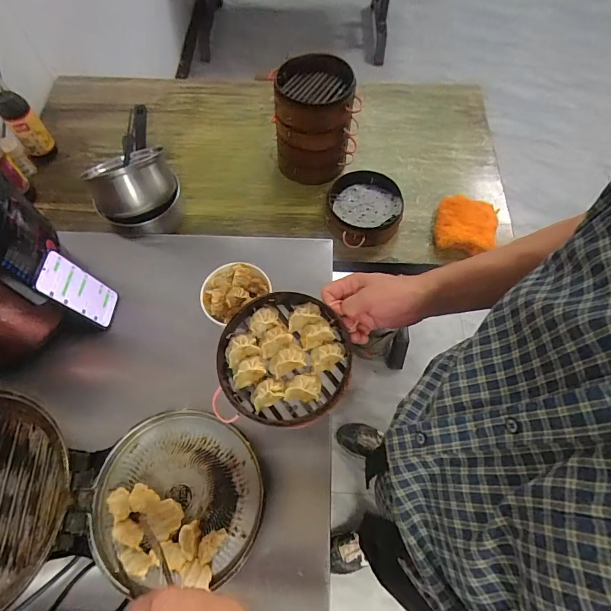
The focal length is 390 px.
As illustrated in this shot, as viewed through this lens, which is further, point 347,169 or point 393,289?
point 347,169

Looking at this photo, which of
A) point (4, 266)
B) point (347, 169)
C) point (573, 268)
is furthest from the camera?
point (347, 169)

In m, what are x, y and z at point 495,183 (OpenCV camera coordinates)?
(0.458, -0.294, 0.966)

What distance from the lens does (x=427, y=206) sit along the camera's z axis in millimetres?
956

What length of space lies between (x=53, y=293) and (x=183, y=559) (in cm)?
43.8

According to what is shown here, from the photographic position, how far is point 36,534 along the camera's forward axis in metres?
0.456

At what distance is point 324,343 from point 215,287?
246 millimetres

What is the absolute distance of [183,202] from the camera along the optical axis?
36.81 inches

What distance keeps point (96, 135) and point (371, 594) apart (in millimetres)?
1600

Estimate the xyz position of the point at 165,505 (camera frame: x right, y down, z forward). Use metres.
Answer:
(-0.196, 0.278, 0.523)

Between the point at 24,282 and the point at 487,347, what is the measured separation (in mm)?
617

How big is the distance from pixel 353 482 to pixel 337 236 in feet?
2.936

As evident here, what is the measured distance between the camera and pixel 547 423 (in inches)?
10.24

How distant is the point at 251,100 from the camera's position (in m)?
1.119

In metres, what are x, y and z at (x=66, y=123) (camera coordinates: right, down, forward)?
(-0.646, -0.492, 1.031)

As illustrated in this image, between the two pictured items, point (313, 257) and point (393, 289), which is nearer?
point (393, 289)

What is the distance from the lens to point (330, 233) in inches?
34.91

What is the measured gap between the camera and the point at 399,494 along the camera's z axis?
0.366 m

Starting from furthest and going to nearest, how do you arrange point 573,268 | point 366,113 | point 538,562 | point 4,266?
1. point 366,113
2. point 4,266
3. point 573,268
4. point 538,562

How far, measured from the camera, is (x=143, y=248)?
2.718ft

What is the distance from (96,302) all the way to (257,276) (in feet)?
0.970

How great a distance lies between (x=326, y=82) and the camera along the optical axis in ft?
2.860

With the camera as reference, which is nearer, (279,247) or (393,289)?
(393,289)
